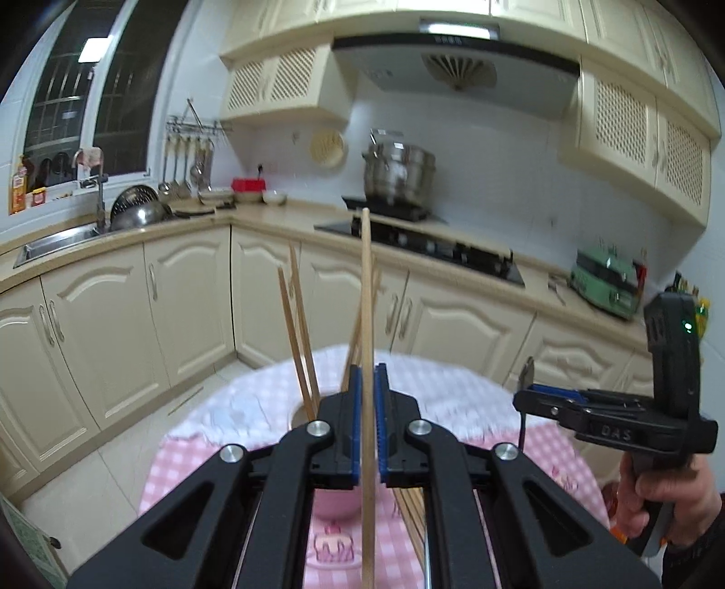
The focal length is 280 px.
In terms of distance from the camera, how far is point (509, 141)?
3.334 ft

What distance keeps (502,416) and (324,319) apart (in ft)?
2.53

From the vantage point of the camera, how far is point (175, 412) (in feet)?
3.21

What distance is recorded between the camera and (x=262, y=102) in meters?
1.13

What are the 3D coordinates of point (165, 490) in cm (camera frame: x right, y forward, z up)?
(-20.5, 18.0, -19.2)

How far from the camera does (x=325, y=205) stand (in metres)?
1.52

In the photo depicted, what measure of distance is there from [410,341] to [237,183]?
1422 millimetres

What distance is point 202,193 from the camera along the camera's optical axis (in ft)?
4.41

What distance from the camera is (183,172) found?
123.2 centimetres

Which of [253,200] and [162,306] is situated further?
[253,200]

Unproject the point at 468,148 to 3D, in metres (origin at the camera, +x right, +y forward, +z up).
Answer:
(0.488, 1.114, 0.736)

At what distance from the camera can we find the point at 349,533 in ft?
0.65

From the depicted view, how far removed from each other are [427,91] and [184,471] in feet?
5.23

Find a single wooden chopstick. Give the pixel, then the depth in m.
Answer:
(366, 318), 0.137 m

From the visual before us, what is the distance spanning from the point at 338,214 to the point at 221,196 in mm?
701

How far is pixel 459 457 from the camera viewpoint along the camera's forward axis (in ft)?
0.20

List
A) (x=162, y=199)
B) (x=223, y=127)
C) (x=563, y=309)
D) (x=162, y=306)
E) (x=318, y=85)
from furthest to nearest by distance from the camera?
(x=223, y=127) → (x=162, y=199) → (x=318, y=85) → (x=162, y=306) → (x=563, y=309)

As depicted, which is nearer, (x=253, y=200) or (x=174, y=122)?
(x=174, y=122)
